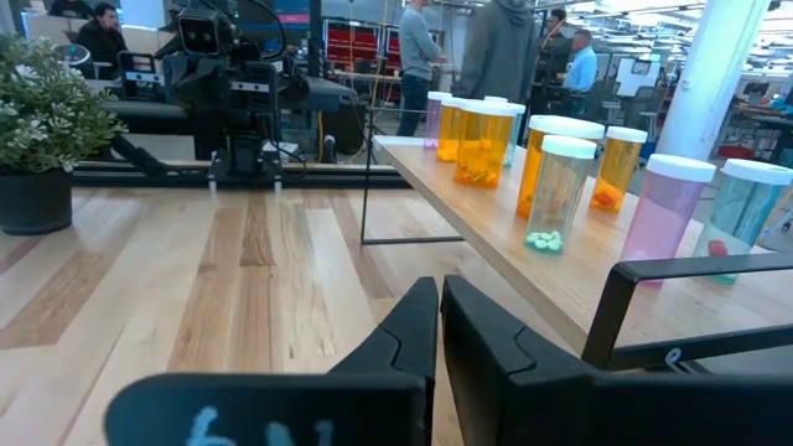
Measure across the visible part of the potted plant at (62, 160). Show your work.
True span ≈ 19.5 cm
Endpoints: (62, 63), (62, 228)
Span in the image = 228 - 63 = 165 px
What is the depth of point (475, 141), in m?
0.32
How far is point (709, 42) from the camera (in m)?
3.44
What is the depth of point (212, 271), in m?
0.44
